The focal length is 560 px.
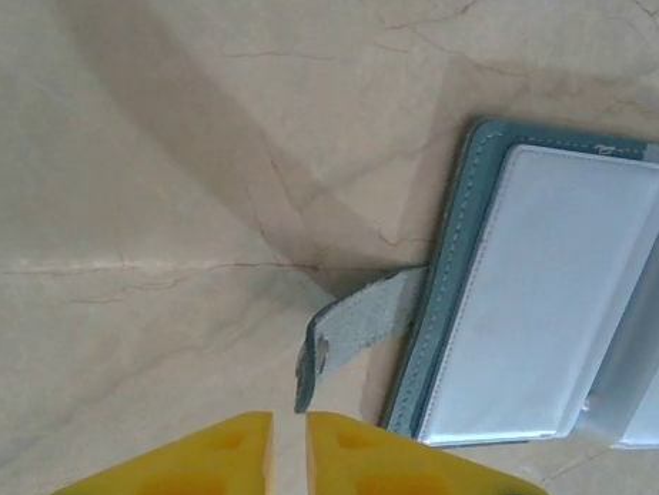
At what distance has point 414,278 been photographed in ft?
0.504

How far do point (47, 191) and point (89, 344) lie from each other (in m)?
0.039

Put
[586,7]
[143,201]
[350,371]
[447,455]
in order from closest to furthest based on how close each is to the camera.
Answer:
[447,455], [143,201], [586,7], [350,371]

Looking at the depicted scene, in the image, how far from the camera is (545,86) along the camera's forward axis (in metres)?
0.146

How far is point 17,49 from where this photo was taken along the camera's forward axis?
100 millimetres

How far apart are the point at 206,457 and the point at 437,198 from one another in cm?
9.6

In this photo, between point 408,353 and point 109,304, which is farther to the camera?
point 408,353

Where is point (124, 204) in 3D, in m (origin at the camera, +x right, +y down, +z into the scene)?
(-0.045, -0.009, 0.119)

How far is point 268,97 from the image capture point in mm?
121

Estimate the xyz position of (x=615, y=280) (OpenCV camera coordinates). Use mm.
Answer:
(83, 9, 170)

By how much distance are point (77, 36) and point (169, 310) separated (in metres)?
0.064

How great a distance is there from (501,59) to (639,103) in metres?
0.049

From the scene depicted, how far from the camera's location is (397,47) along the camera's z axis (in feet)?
0.417

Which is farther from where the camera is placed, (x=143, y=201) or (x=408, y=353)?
(x=408, y=353)

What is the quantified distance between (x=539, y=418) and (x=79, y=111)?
0.530 feet

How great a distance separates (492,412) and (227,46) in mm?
133

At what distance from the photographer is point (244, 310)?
0.141 meters

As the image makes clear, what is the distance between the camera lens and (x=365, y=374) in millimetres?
165

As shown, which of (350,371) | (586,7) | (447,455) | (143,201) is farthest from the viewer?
(350,371)

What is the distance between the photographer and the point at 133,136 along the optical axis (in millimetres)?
114

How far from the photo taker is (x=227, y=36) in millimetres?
113

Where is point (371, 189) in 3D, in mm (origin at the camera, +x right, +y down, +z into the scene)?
(10, -15, 140)

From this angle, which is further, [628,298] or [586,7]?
[628,298]
